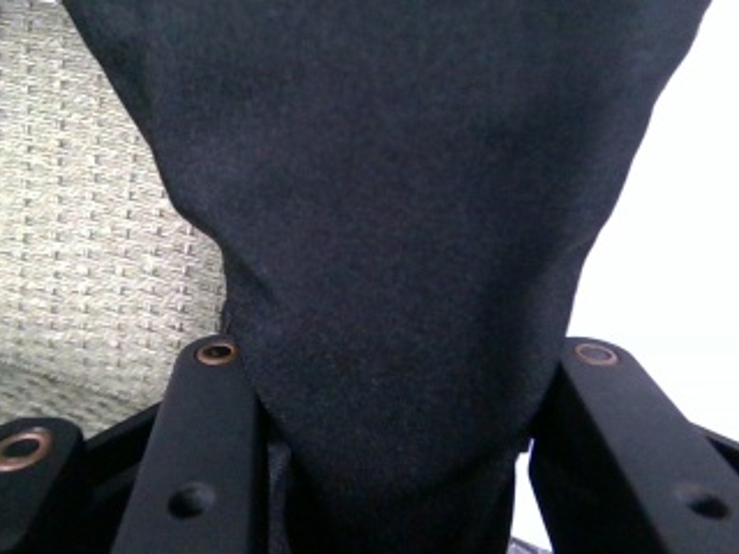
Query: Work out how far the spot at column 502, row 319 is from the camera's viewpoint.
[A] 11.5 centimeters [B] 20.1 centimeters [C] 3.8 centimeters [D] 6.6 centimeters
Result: [D] 6.6 centimeters
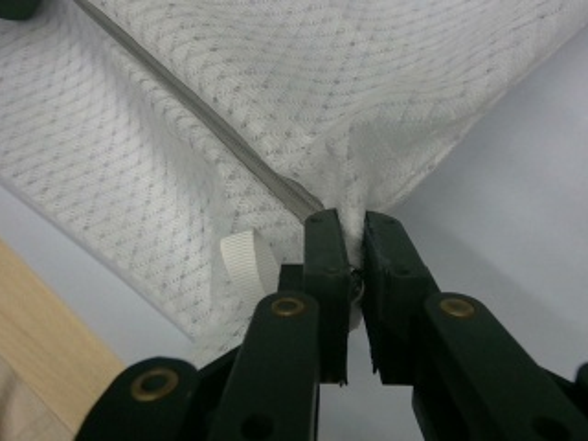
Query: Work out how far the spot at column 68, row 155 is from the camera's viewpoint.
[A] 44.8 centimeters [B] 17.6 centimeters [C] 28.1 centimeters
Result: [B] 17.6 centimeters
